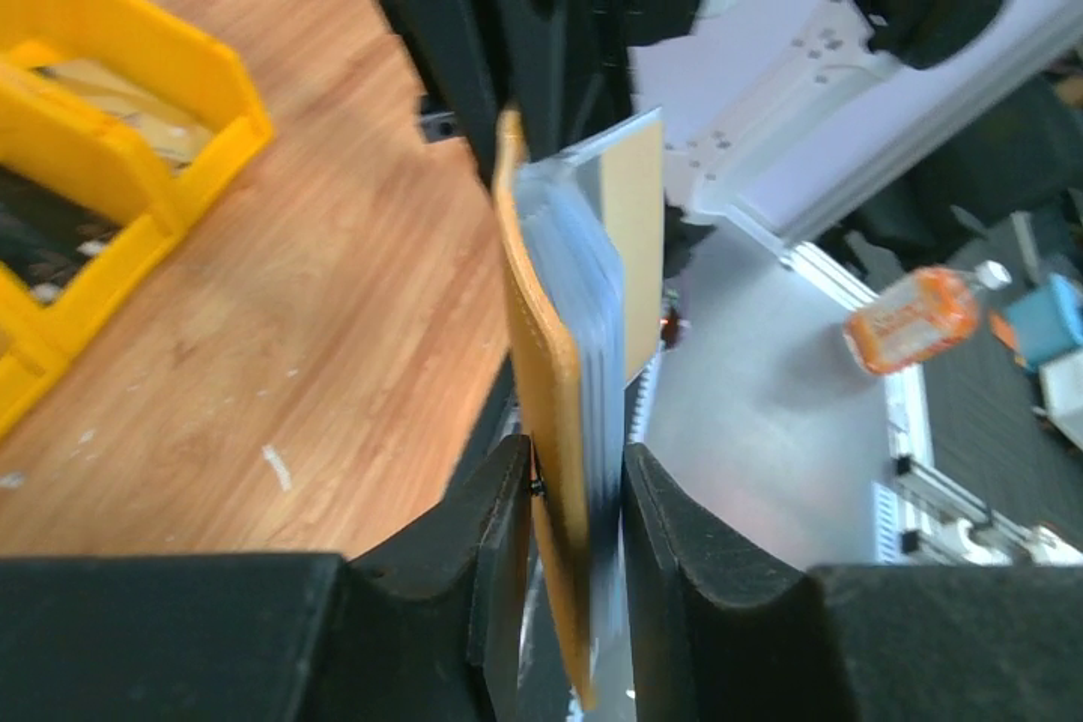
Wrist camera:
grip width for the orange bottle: 10.7 cm.
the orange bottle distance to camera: 82.6 cm.
